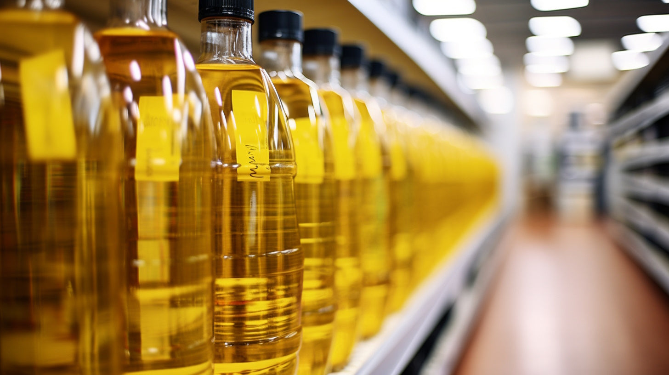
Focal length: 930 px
Determine the length of the black bottle cap located at x=280, y=25. I need it in centimeters. Digits only.
Answer: 3.1
What's the actual width across the bottle neck located at x=225, y=40? I need it in centimeters. Digits only.
Answer: 3.0
How far does the oil bottle located at x=345, y=187 extend at its longest? I need it in centimeters. Digits only.
Answer: 27.6
What's the z-distance of the oil bottle located at x=345, y=187 from the camera? I need it in centimeters. Digits only.
Answer: 76.2
How much is the distance from the oil bottle located at x=345, y=187 to the bottle neck located at x=225, y=40? I need it in centimeters. Digits only.
Answer: 19.4
